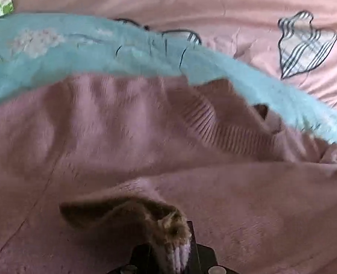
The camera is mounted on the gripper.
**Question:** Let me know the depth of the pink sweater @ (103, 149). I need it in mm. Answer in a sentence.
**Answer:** I'd estimate 184 mm.

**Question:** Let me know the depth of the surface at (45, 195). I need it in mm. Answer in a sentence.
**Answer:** I'd estimate 141 mm.

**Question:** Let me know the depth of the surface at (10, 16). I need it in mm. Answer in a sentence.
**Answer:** I'd estimate 268 mm.

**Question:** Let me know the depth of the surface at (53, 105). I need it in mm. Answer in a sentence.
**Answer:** I'd estimate 195 mm.

